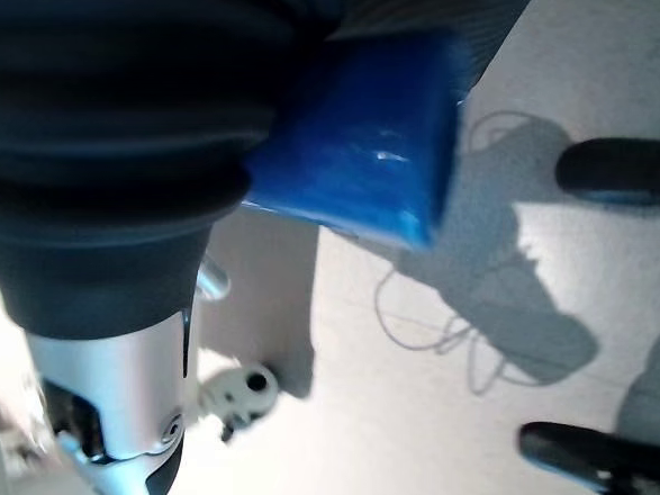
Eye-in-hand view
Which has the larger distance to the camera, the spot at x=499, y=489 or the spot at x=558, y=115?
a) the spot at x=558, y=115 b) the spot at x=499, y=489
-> b
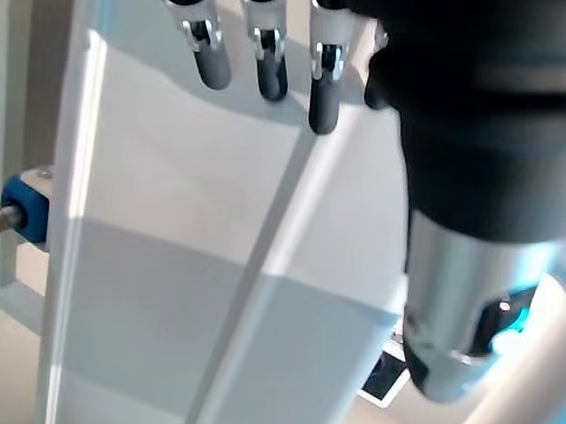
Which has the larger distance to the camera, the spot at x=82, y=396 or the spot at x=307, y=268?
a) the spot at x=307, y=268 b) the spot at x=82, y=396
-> b
